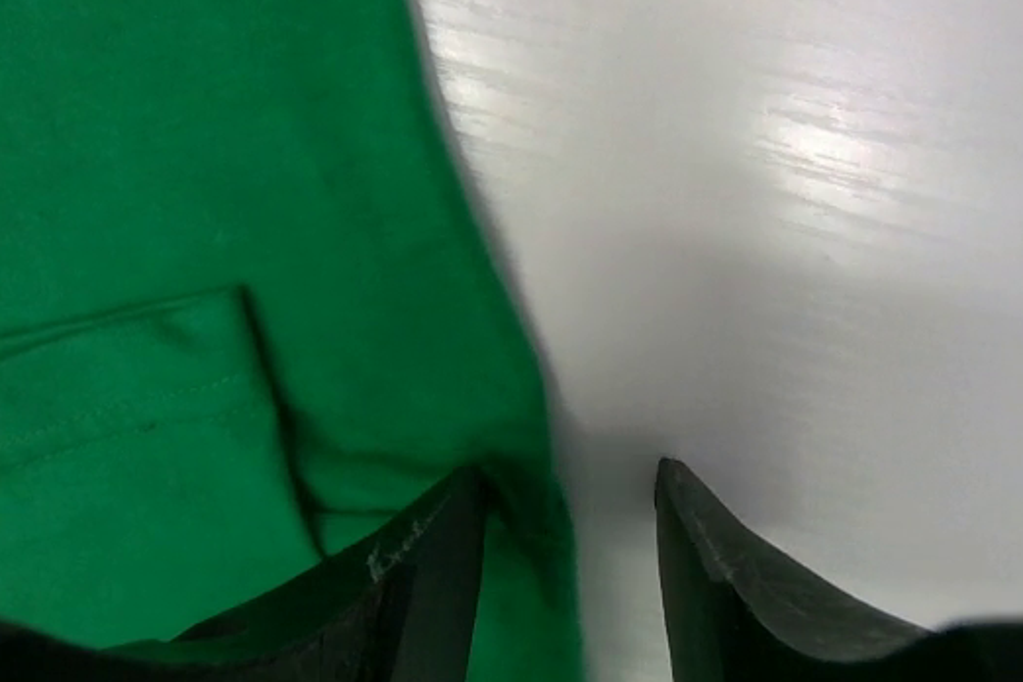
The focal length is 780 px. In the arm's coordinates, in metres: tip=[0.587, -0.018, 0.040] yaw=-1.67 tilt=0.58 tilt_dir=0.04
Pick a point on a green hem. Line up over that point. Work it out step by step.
Green hem: at (535, 549)
Spot straight below the gripper: (573, 468)
Offset right in the image ≈ -0.008 m
Offset up in the image ≈ -0.017 m
Image right, in the arm's axes = (cos(yaw), sin(yaw)) = (cos(-1.67), sin(-1.67)) = (-0.099, -0.995)
Image up, in the arm's axes = (-sin(yaw), cos(yaw)) = (0.995, -0.099)
Move = offset right × image right + offset up × image up = -0.008 × (-0.099, -0.995) + (-0.017) × (0.995, -0.099) = (-0.016, 0.010) m
Goal = tip + move = (0.587, -0.018) + (-0.016, 0.010) = (0.571, -0.008) m
Length of the move = √((-0.016)² + 0.010²) = 0.019 m
Already lined up (within 0.02 m)? 0.019 < 0.02, so yes
